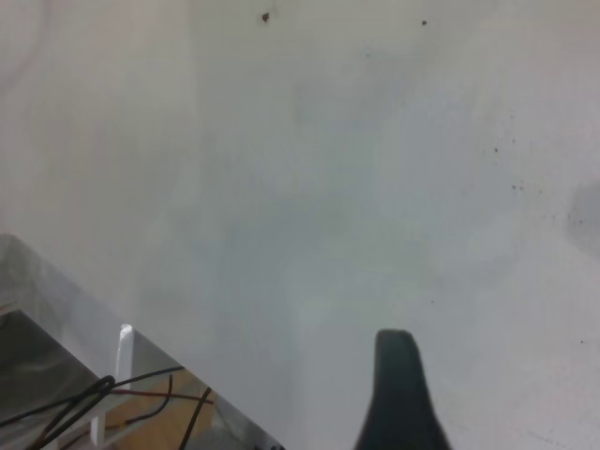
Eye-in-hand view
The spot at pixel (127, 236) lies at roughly 0.403m from the camera.
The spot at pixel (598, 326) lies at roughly 0.224m from the camera.
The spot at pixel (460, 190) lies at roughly 0.245m from the camera.
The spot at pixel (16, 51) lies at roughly 0.432m from the camera.
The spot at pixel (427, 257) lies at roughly 0.262m from the camera.
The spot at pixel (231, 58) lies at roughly 0.305m from the camera.
